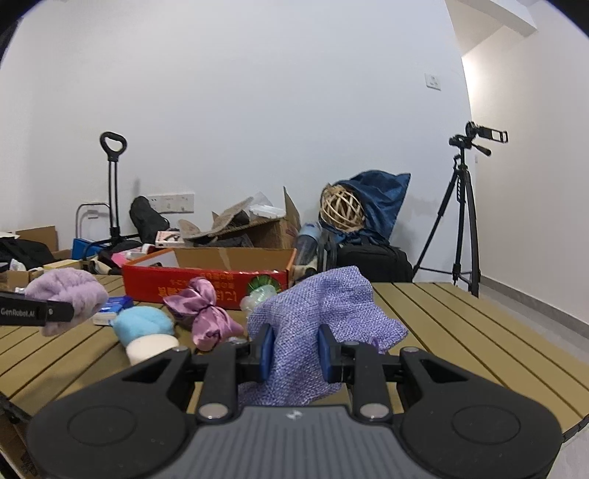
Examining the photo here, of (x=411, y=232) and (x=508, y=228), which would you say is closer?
(x=411, y=232)

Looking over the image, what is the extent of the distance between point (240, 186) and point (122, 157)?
27.46 inches

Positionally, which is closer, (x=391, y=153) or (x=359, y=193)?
(x=359, y=193)

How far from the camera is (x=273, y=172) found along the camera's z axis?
1184 mm

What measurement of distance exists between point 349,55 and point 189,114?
2.804ft

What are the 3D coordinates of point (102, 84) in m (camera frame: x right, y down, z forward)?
(-1.157, -1.077, 1.044)

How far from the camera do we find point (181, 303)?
348 mm

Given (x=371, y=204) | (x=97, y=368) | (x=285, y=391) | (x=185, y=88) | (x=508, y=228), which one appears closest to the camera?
(x=285, y=391)

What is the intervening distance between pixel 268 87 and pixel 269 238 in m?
0.813

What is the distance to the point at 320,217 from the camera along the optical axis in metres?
1.120

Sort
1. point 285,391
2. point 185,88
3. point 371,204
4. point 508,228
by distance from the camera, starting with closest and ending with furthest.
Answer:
point 285,391
point 371,204
point 185,88
point 508,228

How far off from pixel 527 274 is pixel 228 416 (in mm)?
2547

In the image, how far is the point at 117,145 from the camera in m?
1.090

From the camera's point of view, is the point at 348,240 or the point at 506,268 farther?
the point at 506,268

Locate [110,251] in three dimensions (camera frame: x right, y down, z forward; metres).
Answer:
(-0.679, -0.052, 0.833)

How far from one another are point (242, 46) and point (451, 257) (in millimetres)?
1536

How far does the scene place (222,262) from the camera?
2.244ft

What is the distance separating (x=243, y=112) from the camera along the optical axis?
1128 millimetres

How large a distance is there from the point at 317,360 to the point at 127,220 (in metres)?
1.428

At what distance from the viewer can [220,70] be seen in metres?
1.079

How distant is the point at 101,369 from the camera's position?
0.243 metres

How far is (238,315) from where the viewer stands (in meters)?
0.439

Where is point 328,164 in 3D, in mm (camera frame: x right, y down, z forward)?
(145, -458, 1177)
